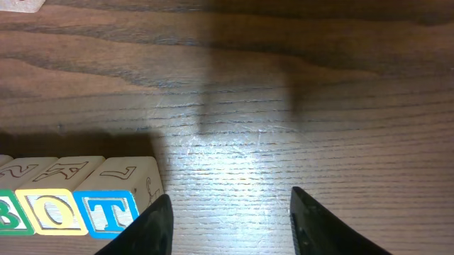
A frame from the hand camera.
[request] Right or left — which way should the gripper go to back away from the green block at x=15, y=223?
[reply] Right.
[request] State whether the yellow-faced wooden cube at x=45, y=195 appears to the right or left of the fingertips in the image.
[reply] Left.
